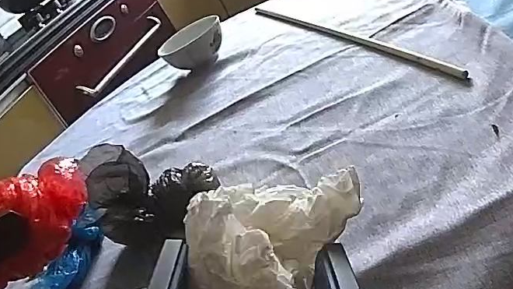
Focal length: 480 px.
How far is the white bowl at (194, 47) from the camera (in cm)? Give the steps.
True span ~ 10.0 cm
Edge pixels: (165, 61), (221, 33)
Span in pixels = sqrt((221 - 165)**2 + (61 - 33)**2) = 63 px
Distance from the camera = focal length * true span / span in pixels = 480 * 10.0 / 63 = 76.2 cm
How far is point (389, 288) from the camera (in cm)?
26.7
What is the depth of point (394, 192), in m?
0.34
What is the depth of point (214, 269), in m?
0.11
